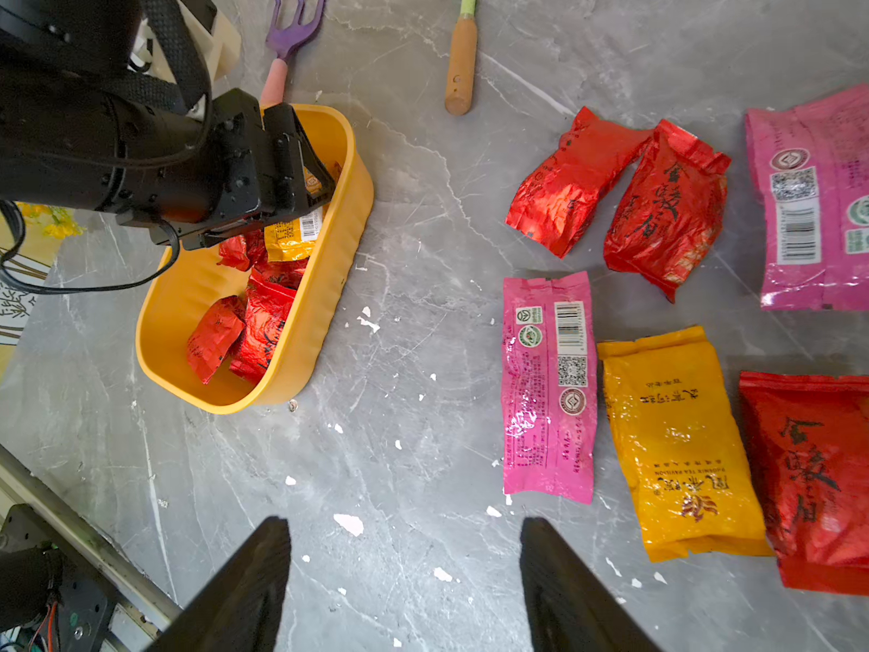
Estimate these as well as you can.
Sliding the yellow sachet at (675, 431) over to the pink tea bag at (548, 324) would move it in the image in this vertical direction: up.
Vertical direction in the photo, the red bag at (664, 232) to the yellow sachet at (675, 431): down.
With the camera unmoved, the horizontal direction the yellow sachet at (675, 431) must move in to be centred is left.
